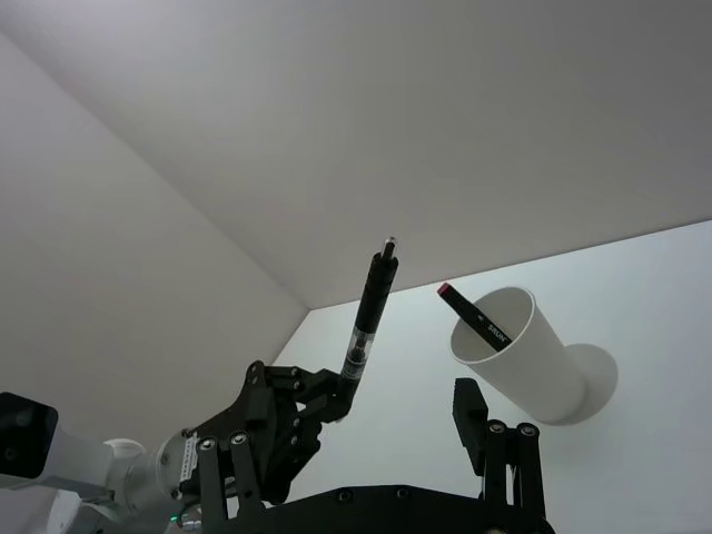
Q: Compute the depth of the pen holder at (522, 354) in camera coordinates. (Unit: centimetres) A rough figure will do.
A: 35 centimetres from the camera.
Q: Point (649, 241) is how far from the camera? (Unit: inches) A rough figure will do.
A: 19 inches.
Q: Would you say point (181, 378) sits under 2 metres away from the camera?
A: yes
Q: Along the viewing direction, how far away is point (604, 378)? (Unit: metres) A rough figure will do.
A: I'd say 0.41 metres.
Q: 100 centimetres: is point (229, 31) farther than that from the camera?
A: no
